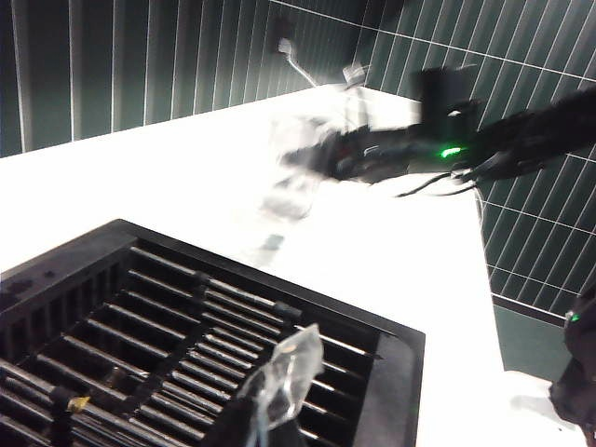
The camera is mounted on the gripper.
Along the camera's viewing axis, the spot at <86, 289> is 44.5cm out.
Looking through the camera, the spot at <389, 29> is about 179.2cm away.
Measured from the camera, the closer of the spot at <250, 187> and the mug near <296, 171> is the mug near <296, 171>.
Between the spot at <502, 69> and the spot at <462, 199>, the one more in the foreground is the spot at <462, 199>.
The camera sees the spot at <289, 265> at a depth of 53.1cm.
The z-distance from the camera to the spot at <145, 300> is 50.0cm.
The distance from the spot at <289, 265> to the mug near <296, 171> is 14.7cm.
